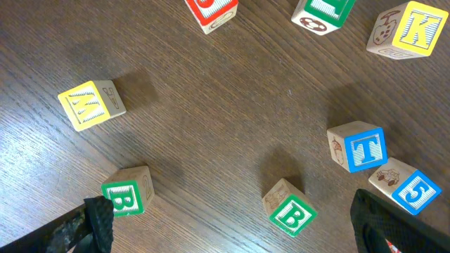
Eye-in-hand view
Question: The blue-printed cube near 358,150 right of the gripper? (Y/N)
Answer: Y

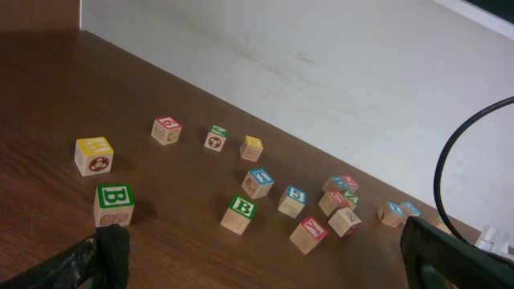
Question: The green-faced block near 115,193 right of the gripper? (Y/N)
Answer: N

